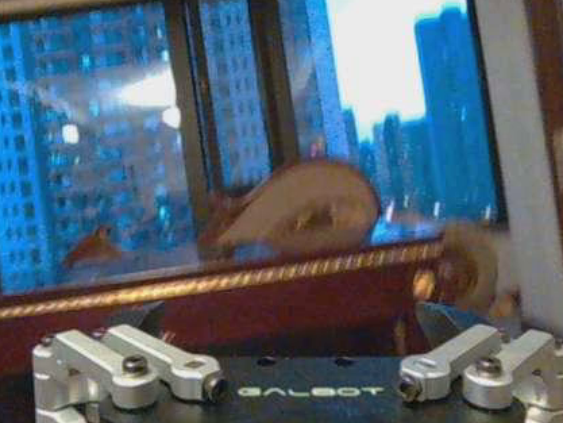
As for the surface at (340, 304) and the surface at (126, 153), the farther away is the surface at (126, 153).
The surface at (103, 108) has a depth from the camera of 10.5 ft.
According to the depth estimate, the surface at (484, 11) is 8.7 ft from the camera.
